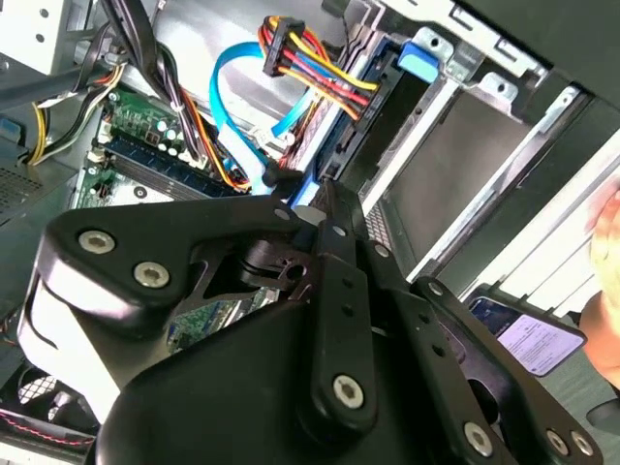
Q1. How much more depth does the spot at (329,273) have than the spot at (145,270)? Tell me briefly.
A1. Looks like 2.2 centimetres.

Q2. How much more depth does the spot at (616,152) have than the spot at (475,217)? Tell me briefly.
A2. Looks like 15.5 centimetres.

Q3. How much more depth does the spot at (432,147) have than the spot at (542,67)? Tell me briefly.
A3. Looks like 15.3 centimetres.

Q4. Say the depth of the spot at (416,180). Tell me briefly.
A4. 30.5 centimetres.

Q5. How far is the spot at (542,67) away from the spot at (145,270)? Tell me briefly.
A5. Close to 16.2 centimetres.

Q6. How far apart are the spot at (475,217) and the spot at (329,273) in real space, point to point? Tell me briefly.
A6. Just about 11.8 centimetres.

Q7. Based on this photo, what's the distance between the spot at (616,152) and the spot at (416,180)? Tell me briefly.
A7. Roughly 19.4 centimetres in a straight line.

